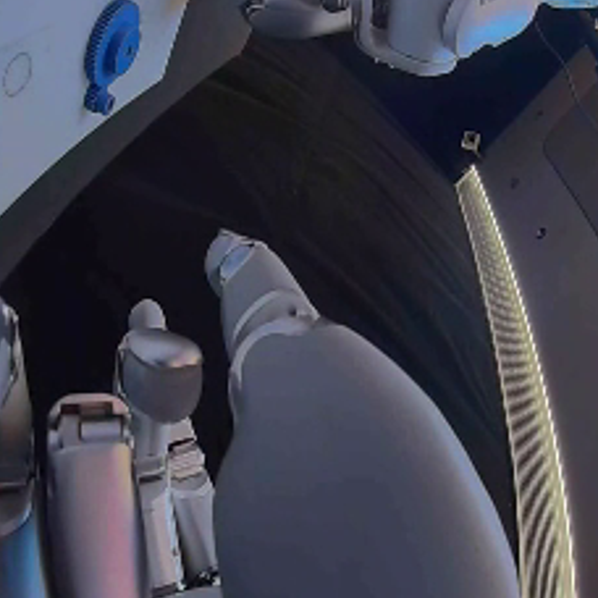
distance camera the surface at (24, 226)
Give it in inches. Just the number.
10.3
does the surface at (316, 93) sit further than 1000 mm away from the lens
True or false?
True
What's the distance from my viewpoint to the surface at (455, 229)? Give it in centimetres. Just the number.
218.3
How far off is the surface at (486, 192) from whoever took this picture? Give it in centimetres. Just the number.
245.4
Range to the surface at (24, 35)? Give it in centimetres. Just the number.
13.9
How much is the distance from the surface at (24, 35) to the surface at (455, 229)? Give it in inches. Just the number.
92.6
